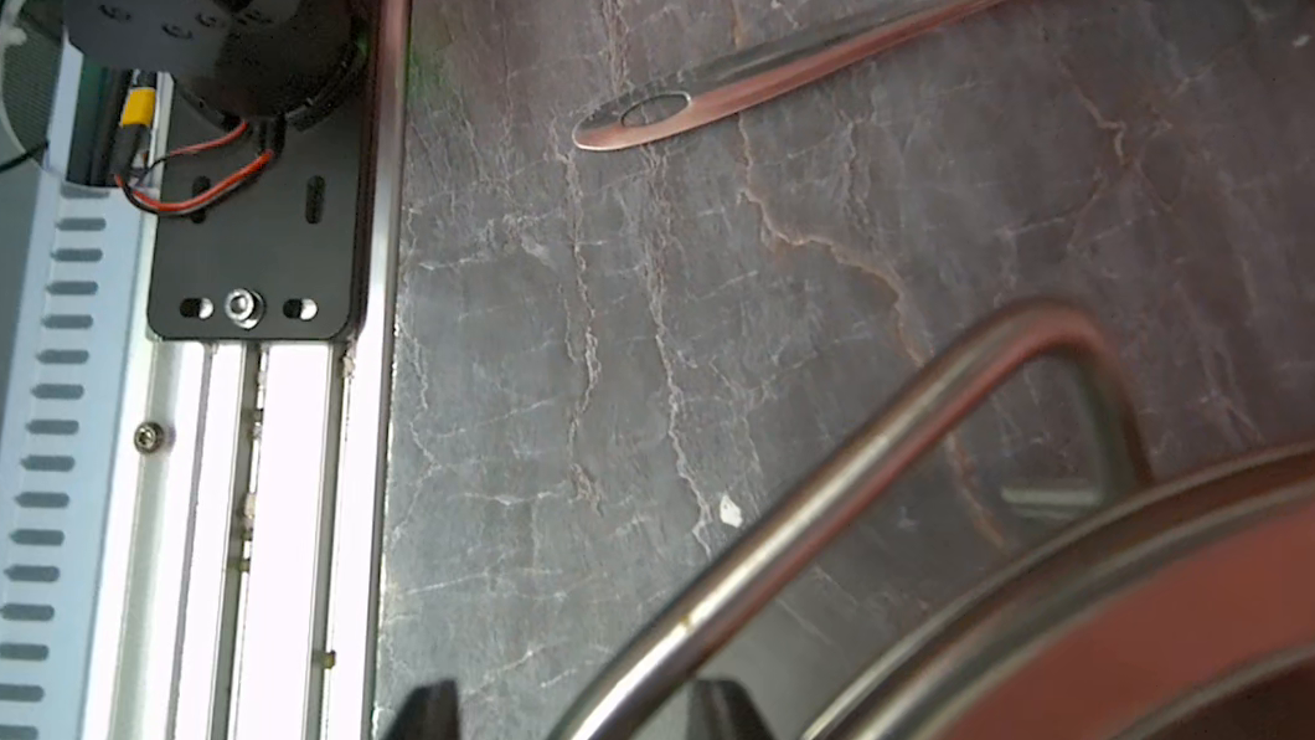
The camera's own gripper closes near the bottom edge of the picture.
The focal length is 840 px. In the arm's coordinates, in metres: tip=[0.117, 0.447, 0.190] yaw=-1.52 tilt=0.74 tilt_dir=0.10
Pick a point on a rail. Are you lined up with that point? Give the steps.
Rail: at (290, 507)
Going straight down, the gripper lands at: (567, 734)
Gap right in the image ~ -0.098 m
Gap up in the image ~ 0.023 m
Image right, in the arm's axes = (cos(yaw), sin(yaw)) = (cos(-1.52), sin(-1.52)) = (0.051, -0.999)
Image up, in the arm's axes = (-sin(yaw), cos(yaw)) = (0.999, 0.051)
Move = gap right * image right + gap up * image up = -0.098 * (0.051, -0.999) + 0.023 * (0.999, 0.051) = (0.018, 0.099) m
New position = tip + move = (0.117, 0.447) + (0.018, 0.099) = (0.135, 0.546) m
Length of the move = sqrt(0.018**2 + 0.099**2) = 0.101 m
Lined up (within 0.02 m)? 0.101 >= 0.02, so no
